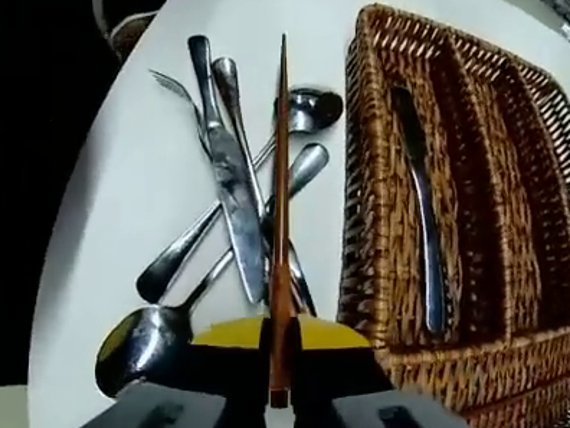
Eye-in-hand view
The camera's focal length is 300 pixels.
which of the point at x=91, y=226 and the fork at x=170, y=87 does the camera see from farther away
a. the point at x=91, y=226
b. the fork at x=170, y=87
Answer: b
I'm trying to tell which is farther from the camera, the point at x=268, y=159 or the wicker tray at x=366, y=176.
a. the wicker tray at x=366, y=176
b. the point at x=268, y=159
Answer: b
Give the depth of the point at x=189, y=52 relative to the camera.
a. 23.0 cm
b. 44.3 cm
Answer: a
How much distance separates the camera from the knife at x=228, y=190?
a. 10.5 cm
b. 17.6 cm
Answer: b
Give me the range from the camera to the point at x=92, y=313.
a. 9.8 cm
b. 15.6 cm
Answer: b
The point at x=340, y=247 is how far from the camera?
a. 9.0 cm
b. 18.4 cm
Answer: b
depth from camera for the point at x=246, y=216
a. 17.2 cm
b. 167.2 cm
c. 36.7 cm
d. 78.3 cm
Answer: a
